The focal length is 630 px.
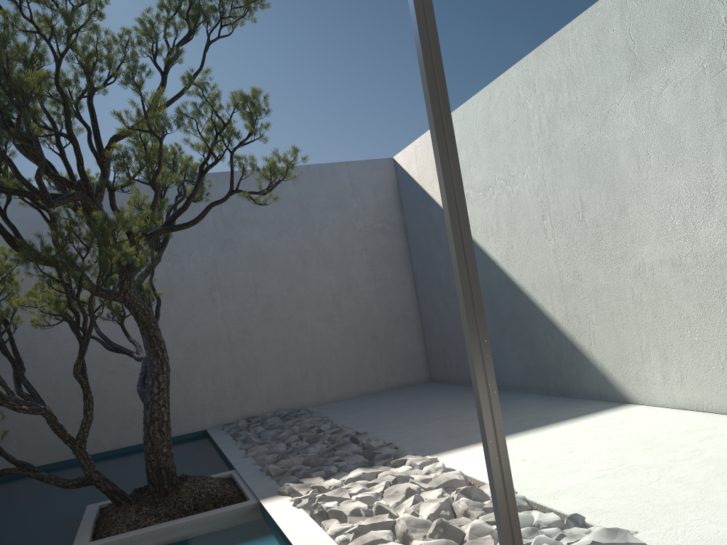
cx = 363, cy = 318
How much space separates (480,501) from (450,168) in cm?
208

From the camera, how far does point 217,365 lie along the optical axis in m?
6.82

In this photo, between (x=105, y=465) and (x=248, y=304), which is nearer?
(x=105, y=465)

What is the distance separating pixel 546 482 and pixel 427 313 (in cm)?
616

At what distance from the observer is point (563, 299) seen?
4.38 ft

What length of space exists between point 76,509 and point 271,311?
3.19 m

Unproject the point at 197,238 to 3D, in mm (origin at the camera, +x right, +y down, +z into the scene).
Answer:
(-1807, -860, 6814)

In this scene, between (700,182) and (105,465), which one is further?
(105,465)

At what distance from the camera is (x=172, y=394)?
21.8ft

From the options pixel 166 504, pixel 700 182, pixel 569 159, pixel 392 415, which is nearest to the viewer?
pixel 569 159

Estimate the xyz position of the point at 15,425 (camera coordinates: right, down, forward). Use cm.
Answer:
(-342, 105, 616)

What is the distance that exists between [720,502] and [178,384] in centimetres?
593

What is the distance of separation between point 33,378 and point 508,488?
613 cm

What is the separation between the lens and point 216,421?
6793mm

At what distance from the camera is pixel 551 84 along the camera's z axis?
1.35 m

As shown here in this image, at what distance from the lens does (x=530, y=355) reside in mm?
1303

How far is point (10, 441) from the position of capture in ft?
20.1

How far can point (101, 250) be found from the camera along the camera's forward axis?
9.98 feet

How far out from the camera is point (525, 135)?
4.34 ft

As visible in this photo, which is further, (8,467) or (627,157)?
(8,467)

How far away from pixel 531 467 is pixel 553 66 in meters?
0.86

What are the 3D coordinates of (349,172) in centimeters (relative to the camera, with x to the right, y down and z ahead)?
(-16, -173, 743)

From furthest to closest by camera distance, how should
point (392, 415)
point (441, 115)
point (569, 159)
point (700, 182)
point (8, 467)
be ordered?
point (8, 467), point (392, 415), point (700, 182), point (569, 159), point (441, 115)
